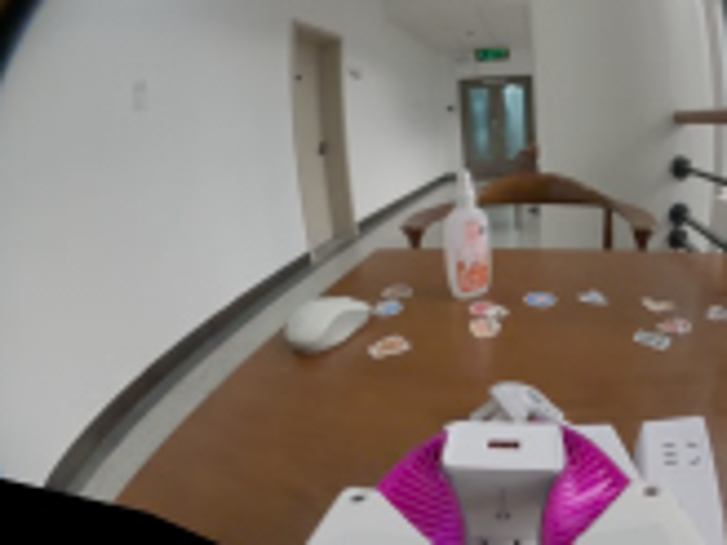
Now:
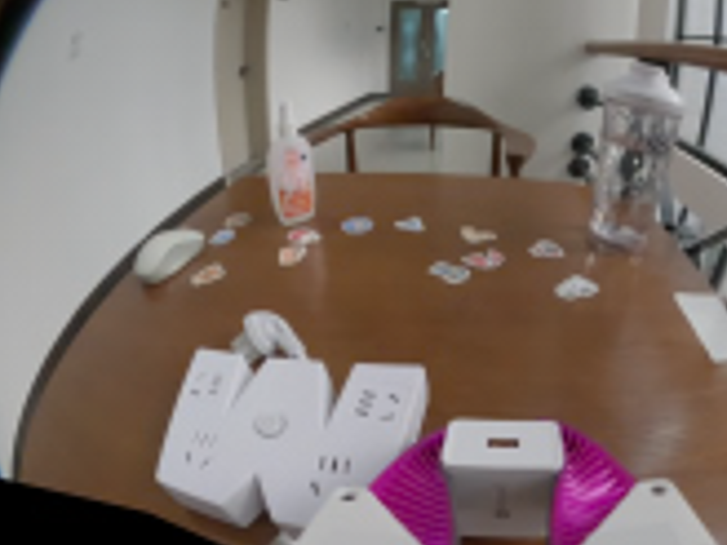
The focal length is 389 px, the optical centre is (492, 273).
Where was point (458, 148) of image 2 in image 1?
[560, 225]
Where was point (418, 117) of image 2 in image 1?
[535, 195]
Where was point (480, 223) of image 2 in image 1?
[657, 294]
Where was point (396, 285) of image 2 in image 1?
[610, 354]
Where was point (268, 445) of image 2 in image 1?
hidden
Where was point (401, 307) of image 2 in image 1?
[625, 374]
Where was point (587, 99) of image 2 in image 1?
[680, 170]
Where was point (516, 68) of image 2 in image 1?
[611, 143]
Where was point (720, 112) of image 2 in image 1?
out of view
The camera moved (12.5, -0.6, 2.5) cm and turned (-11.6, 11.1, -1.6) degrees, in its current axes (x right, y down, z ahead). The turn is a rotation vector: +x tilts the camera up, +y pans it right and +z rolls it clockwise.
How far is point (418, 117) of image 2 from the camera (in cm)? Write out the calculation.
Same point in image 1: (535, 195)
Lens distortion: too large to triangulate
Depth by eye: about 101.7 cm
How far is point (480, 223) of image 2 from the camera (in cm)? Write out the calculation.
Same point in image 1: (657, 294)
Lens distortion: too large to triangulate
Depth by eye: about 46.2 cm
